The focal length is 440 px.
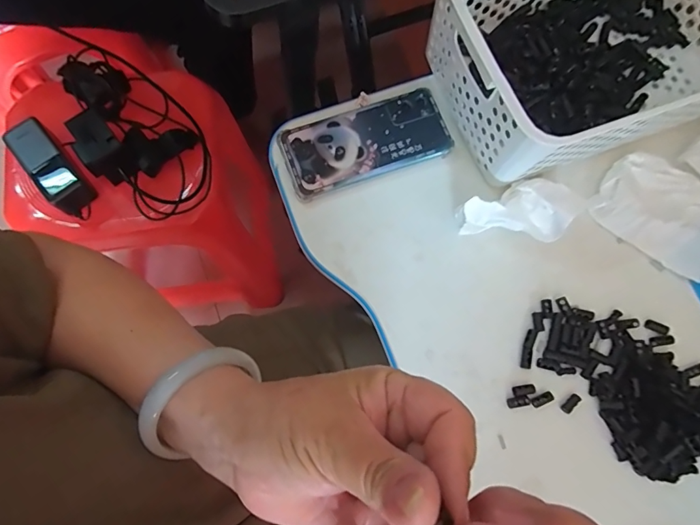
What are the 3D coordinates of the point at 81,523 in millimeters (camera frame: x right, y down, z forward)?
(-118, 115, 176)

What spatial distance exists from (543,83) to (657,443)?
1.153ft

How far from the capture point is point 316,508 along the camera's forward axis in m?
0.186

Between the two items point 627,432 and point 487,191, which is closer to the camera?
point 627,432

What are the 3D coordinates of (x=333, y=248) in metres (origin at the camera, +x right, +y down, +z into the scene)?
(-0.018, -0.013, 0.432)

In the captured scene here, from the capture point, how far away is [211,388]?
0.207 metres

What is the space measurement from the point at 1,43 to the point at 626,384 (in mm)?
1002

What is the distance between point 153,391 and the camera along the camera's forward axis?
20.9cm

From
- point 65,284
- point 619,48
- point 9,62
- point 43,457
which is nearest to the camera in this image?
point 43,457

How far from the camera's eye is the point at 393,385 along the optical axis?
187mm

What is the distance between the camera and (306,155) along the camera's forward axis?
0.441m

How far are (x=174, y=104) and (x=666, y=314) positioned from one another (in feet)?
2.207

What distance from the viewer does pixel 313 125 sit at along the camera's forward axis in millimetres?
452

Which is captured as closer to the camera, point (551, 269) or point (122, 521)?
point (122, 521)

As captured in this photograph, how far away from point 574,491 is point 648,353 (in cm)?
14.6

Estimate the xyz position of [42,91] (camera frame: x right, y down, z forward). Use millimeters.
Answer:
(-472, -261, 648)

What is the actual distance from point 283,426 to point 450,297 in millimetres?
286

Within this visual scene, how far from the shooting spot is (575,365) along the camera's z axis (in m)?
0.413

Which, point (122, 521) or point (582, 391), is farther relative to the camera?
point (582, 391)

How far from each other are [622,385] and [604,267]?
0.111 meters

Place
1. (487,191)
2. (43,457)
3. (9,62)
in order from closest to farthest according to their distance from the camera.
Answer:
(43,457) < (487,191) < (9,62)

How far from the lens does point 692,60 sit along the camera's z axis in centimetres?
52.6

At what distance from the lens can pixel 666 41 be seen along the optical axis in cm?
53.0
